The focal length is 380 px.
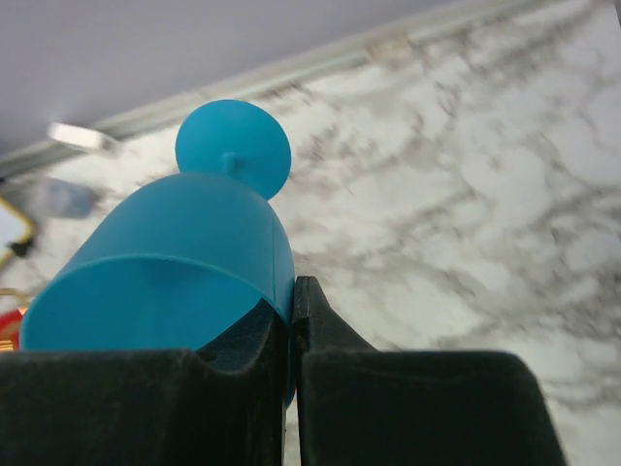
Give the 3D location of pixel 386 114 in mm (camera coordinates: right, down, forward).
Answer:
(89, -145, 457)

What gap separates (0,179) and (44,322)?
70.6cm

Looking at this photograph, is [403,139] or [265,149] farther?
[403,139]

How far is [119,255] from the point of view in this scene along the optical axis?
98 mm

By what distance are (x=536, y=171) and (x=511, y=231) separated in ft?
0.226

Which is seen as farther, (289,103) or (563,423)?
(289,103)

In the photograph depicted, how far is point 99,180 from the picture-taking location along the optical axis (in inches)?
23.01

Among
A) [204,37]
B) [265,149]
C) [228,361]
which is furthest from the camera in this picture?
[204,37]

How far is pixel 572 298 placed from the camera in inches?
15.33

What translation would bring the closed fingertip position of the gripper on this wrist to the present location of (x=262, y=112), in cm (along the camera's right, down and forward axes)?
(-2.4, -9.3, 8.3)

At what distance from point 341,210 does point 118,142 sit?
36.3 cm

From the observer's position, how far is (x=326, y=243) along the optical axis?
0.471 meters

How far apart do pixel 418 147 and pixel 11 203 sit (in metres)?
0.662

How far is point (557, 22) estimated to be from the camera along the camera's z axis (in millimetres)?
406

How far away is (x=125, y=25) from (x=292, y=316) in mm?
430

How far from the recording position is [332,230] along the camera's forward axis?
18.49 inches

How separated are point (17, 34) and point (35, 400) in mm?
504

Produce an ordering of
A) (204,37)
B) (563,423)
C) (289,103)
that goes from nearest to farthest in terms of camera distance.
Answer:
(563,423)
(204,37)
(289,103)

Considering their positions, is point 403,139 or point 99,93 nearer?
point 403,139

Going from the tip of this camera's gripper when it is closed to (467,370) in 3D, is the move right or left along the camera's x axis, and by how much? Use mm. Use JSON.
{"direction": "right", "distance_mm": 20}

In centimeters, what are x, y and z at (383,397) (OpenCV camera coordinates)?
(0.6, 1.4, 3.2)

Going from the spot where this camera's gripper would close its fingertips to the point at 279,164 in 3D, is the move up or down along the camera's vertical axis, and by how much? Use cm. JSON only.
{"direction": "up", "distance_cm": 6.3}

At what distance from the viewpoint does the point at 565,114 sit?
1.312 ft

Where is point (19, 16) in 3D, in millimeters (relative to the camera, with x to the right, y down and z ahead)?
(-284, -211, 368)

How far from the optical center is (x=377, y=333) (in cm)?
44.7

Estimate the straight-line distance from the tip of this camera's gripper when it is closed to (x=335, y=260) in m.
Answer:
0.320

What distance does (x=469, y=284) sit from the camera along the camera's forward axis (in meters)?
0.420
